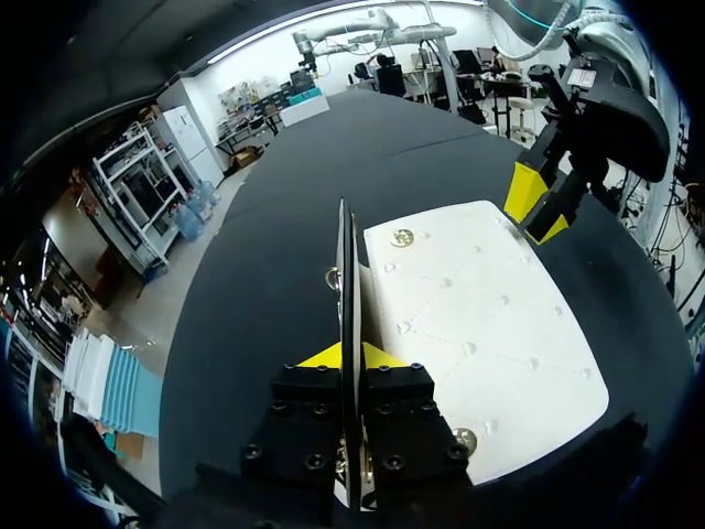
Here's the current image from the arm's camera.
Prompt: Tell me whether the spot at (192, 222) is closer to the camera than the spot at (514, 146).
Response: no

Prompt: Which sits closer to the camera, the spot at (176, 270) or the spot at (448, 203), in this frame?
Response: the spot at (448, 203)

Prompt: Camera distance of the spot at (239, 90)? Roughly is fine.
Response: 3.9 m

